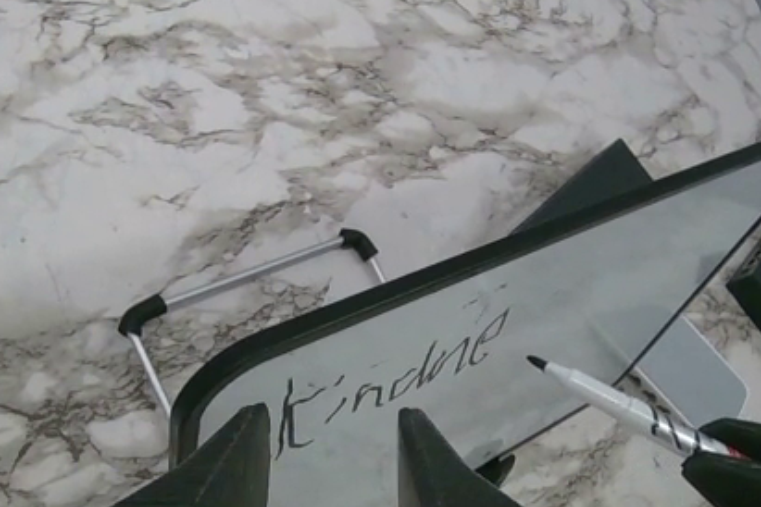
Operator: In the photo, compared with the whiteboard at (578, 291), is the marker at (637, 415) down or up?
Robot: down
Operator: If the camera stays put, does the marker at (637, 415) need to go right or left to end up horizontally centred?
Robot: left
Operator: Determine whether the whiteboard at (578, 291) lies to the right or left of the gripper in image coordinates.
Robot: right
